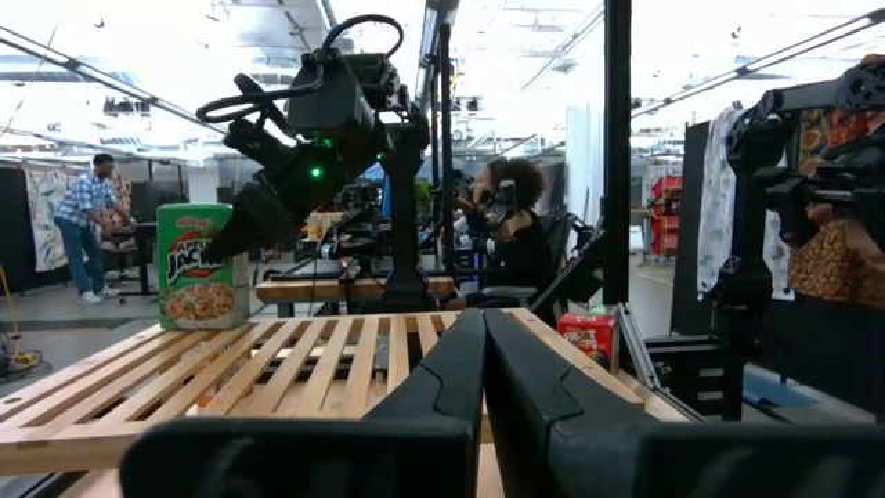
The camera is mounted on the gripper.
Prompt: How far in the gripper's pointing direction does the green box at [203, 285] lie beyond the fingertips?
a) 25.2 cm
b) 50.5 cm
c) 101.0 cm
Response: a

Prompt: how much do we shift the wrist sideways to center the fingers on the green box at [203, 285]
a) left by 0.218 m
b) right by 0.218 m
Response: a

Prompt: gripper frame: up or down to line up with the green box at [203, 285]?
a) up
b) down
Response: b

